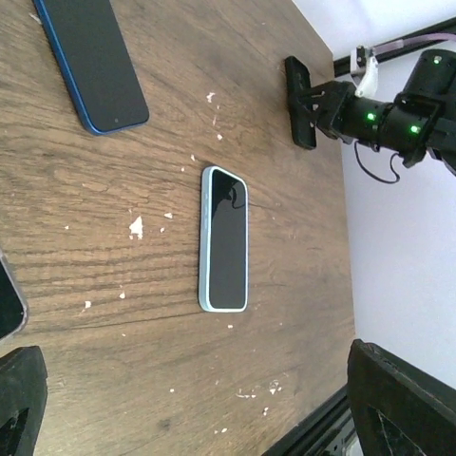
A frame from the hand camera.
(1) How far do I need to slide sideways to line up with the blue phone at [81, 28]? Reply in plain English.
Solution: The sideways correction needed to align the end effector with the blue phone at [81, 28] is 8.5cm left.
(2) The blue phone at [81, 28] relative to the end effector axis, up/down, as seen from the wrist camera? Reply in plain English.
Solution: Measured in the wrist cam image, the blue phone at [81, 28]'s vertical distance from the end effector's aim line is 9.3cm up.
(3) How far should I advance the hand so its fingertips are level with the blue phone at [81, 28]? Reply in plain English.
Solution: The fingertips would draw even with the blue phone at [81, 28] after a forward move of 24.3cm.
